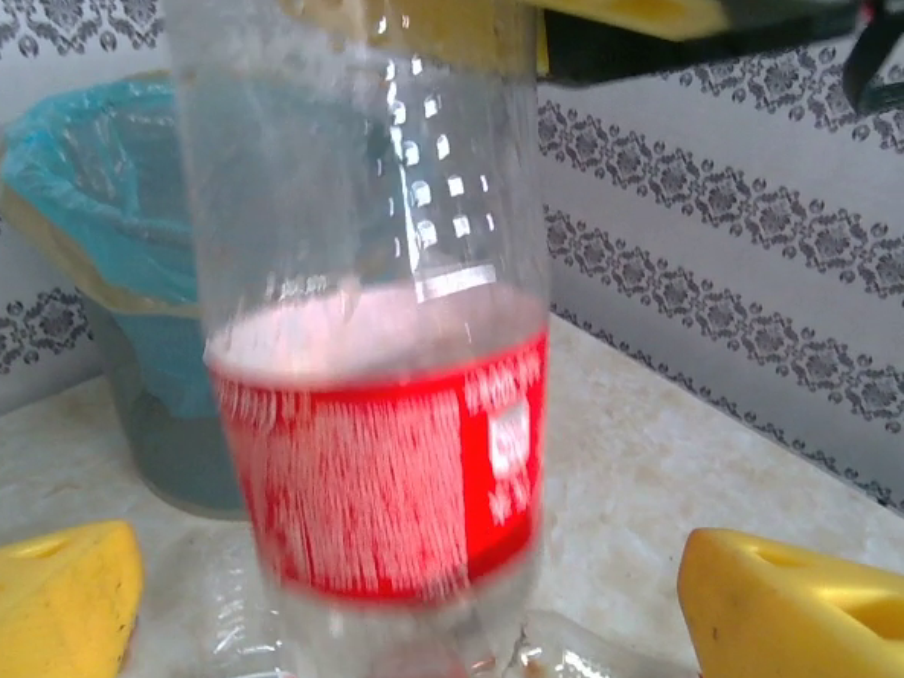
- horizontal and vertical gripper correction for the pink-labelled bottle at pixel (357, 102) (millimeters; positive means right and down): (-8, -65)
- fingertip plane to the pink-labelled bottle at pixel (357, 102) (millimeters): 20
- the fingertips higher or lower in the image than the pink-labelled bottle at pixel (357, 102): lower
